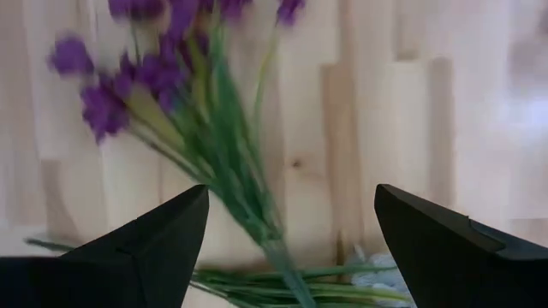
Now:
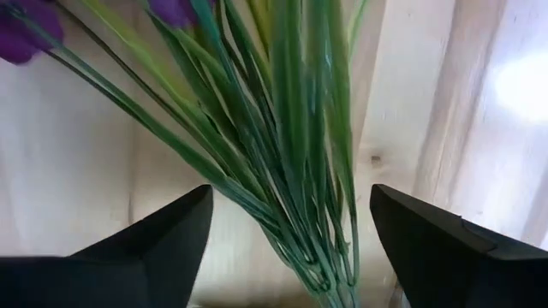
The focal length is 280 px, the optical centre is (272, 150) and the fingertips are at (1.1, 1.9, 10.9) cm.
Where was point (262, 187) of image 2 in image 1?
[221, 183]
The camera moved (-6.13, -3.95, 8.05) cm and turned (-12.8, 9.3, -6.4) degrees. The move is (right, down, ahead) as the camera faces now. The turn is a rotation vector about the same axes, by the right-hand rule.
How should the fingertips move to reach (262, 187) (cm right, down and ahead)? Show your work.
Match in image 1: (221, 183)
Lens distortion: small
Corrected for the turn = (221, 183) rotated by (12.8, -9.3, 6.4) degrees = (172, 111)
Parallax in x = 172 - 262 = -90 px
Pixels from centre = 172 - 272 = -100 px
Depth = (focal length * move right - pixels from centre * move ahead) / parallax = (280 * (-6.13) - (-100) * 8.05) / (-90) = (-1716.4 - (-805)) / (-90) = -911.4 / (-90) = 10.1 cm
Right of the camera = (x - centre x) * depth / focal length = (262 - 272) * 10.1 / 280 = -0.4 cm
Down from the camera = (y - centre y) * depth / focal length = (187 - 150) * 10.1 / 280 = 1.3 cm
From the fingertips = (right, down, depth) - fingertips = (-0.4, 1.3, 10.1) - (1.1, 1.9, 10.9) = (-1.5, -0.6, -0.8) cm
Between the fingers? yes
